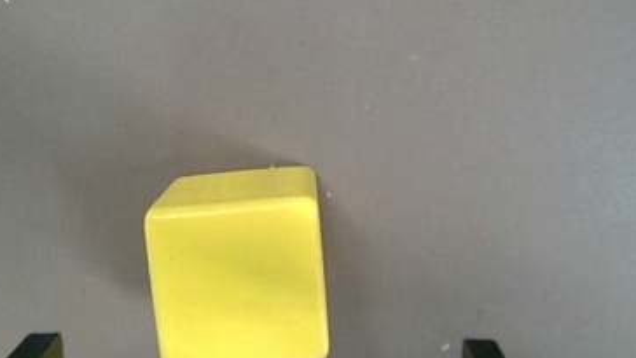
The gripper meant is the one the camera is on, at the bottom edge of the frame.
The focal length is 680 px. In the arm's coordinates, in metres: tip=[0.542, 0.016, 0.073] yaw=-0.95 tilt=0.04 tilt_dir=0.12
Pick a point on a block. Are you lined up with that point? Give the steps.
Block: pixel (238, 268)
Going straight down, the gripper lands at: (271, 325)
Offset right in the picture ≈ -0.008 m
Offset up in the picture ≈ 0.016 m
Picture right, in the arm's axes = (cos(yaw), sin(yaw)) = (cos(-0.95), sin(-0.95)) = (0.582, -0.813)
Picture up, in the arm's axes = (-sin(yaw), cos(yaw)) = (0.813, 0.582)
Move = offset right × picture right + offset up × picture up = -0.008 × (0.582, -0.813) + 0.016 × (0.813, 0.582) = (0.008, 0.016) m
New position = tip + move = (0.542, 0.016) + (0.008, 0.016) = (0.550, 0.032) m
Length of the move = √(0.008² + 0.016²) = 0.018 m
Lined up (within 0.02 m)? 0.018 < 0.02, so yes
